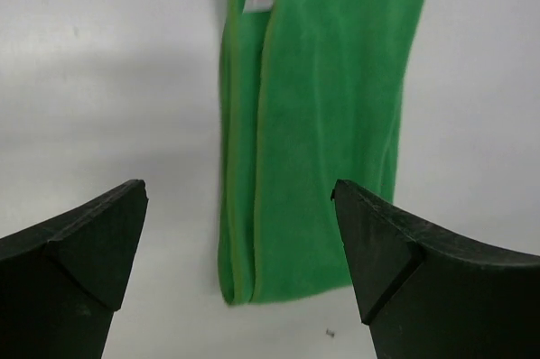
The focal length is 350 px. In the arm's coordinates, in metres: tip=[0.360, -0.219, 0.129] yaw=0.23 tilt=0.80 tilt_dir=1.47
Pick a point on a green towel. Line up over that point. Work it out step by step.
Green towel: pixel (314, 66)
Where the gripper would land: (195, 149)
Offset right in the image ≈ 0.085 m
Offset up in the image ≈ 0.059 m
Image right, in the arm's axes = (cos(yaw), sin(yaw)) = (cos(0.23), sin(0.23)) = (0.974, 0.228)
Image up, in the arm's axes = (-sin(yaw), cos(yaw)) = (-0.228, 0.974)
Move = offset right × image right + offset up × image up = 0.085 × (0.974, 0.228) + 0.059 × (-0.228, 0.974) = (0.069, 0.077) m
Goal = tip + move = (0.360, -0.219) + (0.069, 0.077) = (0.429, -0.142) m
Length of the move = √(0.069² + 0.077²) = 0.103 m
Lined up to begin with (within 0.02 m)? 0.103 ≥ 0.02, so no
